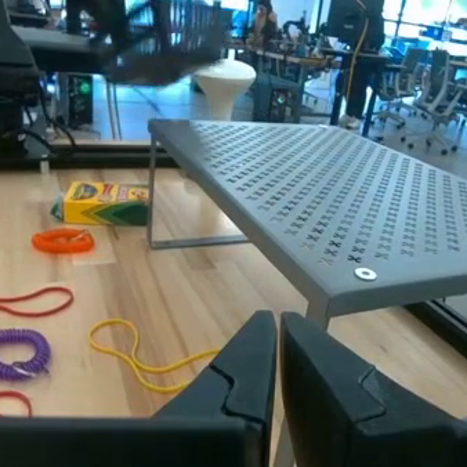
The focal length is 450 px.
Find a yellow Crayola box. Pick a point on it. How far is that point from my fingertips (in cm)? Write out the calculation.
Where the fingertips would meet: pixel (284, 327), depth ≈ 10.9 cm
Yellow Crayola box: pixel (98, 202), depth ≈ 51.7 cm
Forward = object depth − fingertip depth = 51.7 − 10.9 = 40.8 cm
Right of the fingertips ≈ -17.5 cm
Down from the fingertips ≈ -7.5 cm
Total distance = √(forward² + right² + down²) = √(40.8² + (-17.5)² + (-7.5)²) = 45.0 cm
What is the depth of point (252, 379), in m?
0.070
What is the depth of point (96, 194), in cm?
54.0
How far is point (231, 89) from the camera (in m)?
0.638
